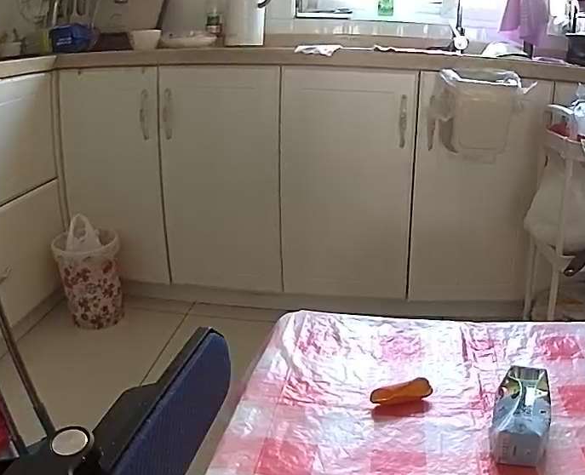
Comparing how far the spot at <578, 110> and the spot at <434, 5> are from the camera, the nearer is the spot at <578, 110>.
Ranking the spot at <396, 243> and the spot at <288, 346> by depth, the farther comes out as the spot at <396, 243>.
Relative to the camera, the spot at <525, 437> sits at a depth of 43.9 centimeters.
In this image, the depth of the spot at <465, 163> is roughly 132.6 centimeters.
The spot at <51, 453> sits 8.0 centimeters from the camera.
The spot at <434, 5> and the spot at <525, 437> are 170.3 centimeters apart.
